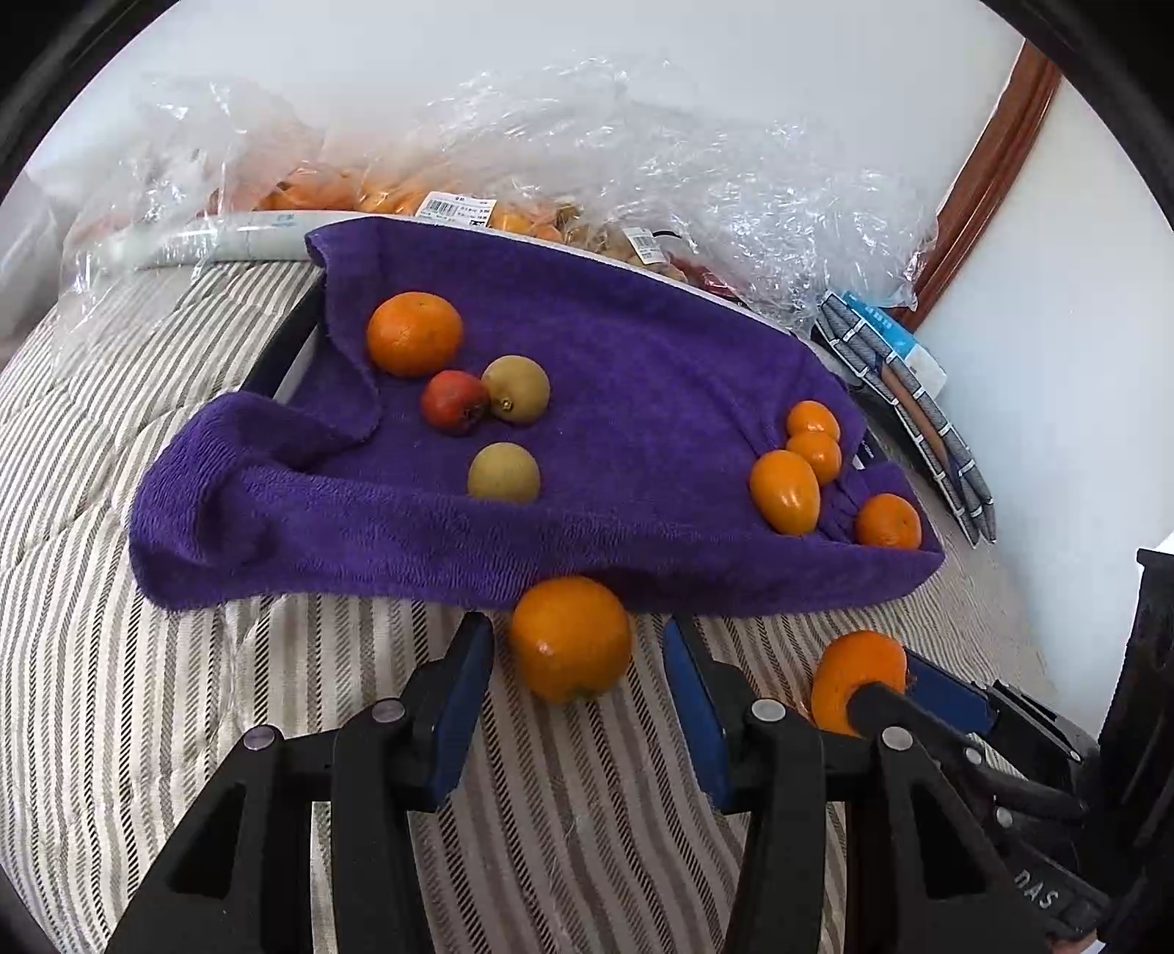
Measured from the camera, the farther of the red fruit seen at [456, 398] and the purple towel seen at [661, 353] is the purple towel.
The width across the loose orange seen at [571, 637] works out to 31mm.
